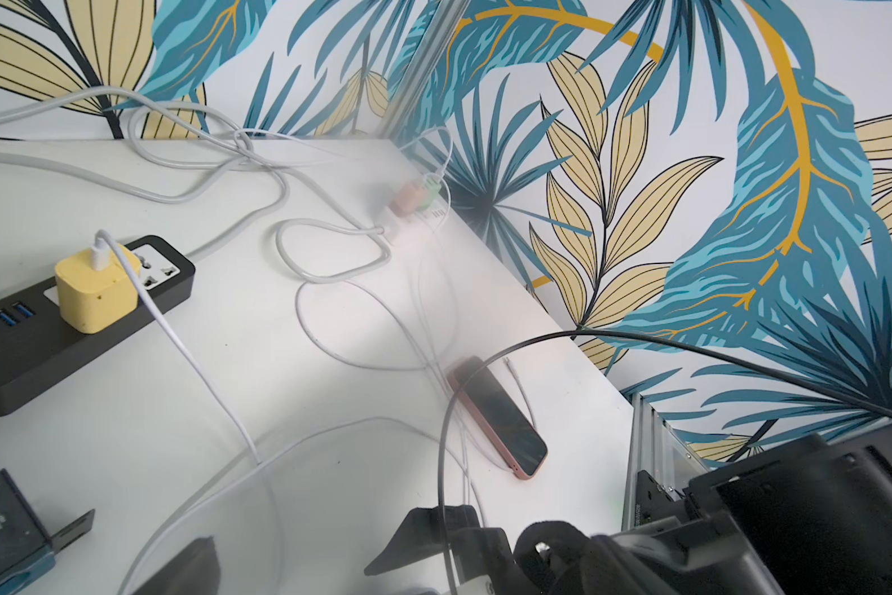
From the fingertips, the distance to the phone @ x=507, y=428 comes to 40.3 centimeters.
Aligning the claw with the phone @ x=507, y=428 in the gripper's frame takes 13.4 centimeters right and 22.1 centimeters down.
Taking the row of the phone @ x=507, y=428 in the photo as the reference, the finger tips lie below it.
